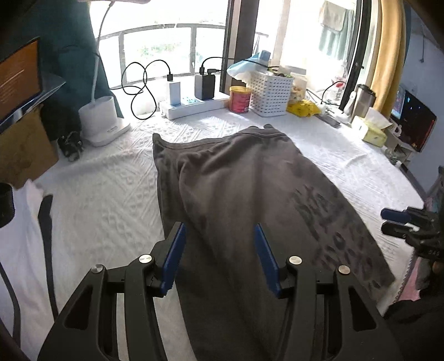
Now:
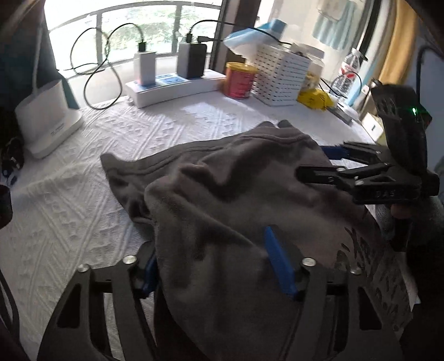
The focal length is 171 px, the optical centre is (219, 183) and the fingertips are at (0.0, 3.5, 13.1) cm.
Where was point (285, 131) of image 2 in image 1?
[267, 130]
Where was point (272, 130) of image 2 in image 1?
[257, 130]
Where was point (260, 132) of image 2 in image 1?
[248, 131]
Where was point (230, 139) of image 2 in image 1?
[228, 136]
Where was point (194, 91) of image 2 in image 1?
[208, 109]
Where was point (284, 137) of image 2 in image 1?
[265, 134]
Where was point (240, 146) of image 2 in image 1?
[234, 139]
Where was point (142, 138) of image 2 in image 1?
[174, 137]
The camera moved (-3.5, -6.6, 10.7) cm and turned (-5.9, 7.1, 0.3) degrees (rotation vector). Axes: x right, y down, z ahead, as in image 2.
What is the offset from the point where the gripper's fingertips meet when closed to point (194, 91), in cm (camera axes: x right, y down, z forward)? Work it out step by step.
In image 1: (208, 109)
Lens distortion: too large to triangulate
Estimated depth: about 26.8 cm
Right of the camera: about -4.4 cm
Down from the camera: about -16.1 cm
From the fingertips = (right, down, depth) - fingertips = (-4.4, -16.1, 26.8) - (0.0, 3.5, 13.1) = (-4.4, -19.6, 13.7) cm
Between the fingers? no
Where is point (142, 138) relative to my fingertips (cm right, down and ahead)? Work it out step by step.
In image 1: (174, 137)
Lens distortion: noticeable, but triangulation still works here
Without the rotation = (174, 137) rotated by (5.9, -7.1, -0.3) degrees = (148, 115)
Shift in y = 115 - 138 = -23 px
Pixels from centre = 115 - 183 = -68 px
Depth = (focal length * move down - pixels from centre * move ahead) / shift = (171 * (-6.6) - (-68) * 10.7) / (-23) = (-1128.6 - (-727.6)) / (-23) = -401 / (-23) = 17.4 cm
Right of the camera: about -8.7 cm
Down from the camera: about -5.1 cm
From the fingertips = (right, down, depth) - fingertips = (-8.7, -5.1, 17.4) - (0.0, 3.5, 13.1) = (-8.7, -8.6, 4.3) cm
Between the fingers? no
